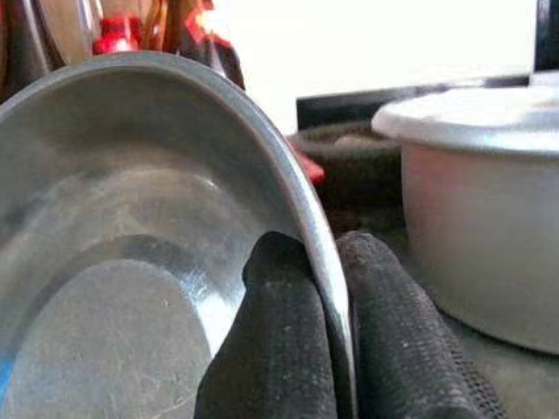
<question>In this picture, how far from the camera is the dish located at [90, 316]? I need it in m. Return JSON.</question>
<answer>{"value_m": 0.156}</answer>
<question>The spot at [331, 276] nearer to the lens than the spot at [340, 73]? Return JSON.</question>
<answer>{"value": true}</answer>
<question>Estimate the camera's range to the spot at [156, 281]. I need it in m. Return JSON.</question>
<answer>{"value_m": 0.149}</answer>
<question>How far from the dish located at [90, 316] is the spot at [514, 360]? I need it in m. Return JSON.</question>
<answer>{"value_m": 0.224}</answer>
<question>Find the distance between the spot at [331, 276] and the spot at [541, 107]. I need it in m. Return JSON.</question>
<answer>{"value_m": 0.377}</answer>
